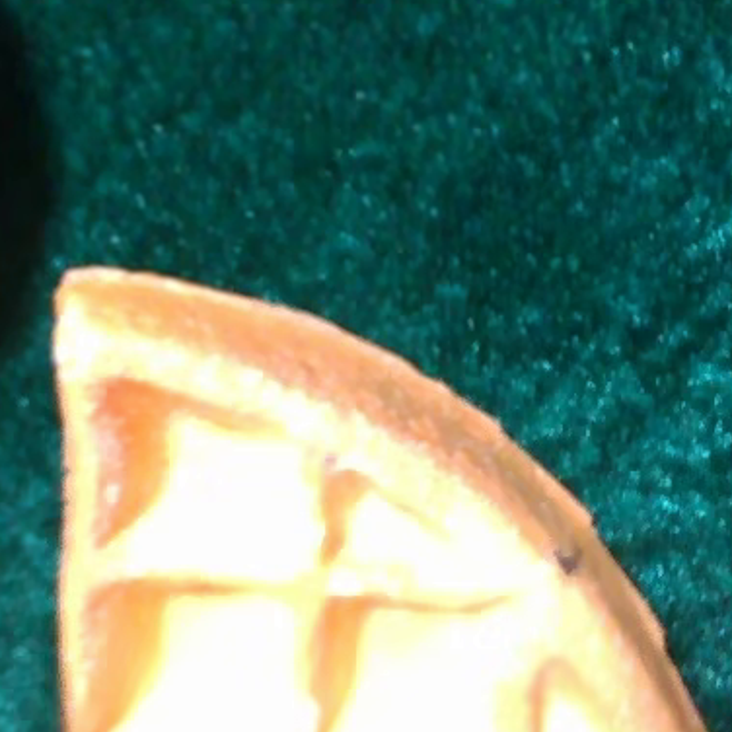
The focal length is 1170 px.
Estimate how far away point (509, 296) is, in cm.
15.5
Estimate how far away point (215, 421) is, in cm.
12.5
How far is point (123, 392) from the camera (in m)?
0.122
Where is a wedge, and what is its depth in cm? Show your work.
Position in the image: (316, 620)
Endpoints: (63, 540), (600, 540)
Apparent size = 600 − 63 = 537 px
Real size ≈ 6.0 cm
Depth = focal length × real size ÷ apparent size = 1170 × 6.0 ÷ 537 = 13.1 cm
